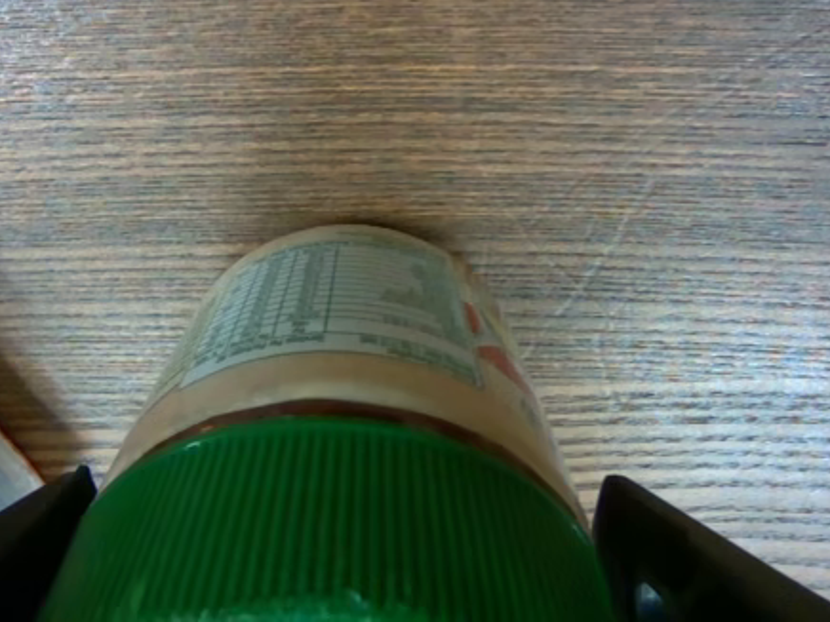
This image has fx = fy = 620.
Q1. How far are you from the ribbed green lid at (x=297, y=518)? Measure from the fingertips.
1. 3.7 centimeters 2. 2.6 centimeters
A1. 1.

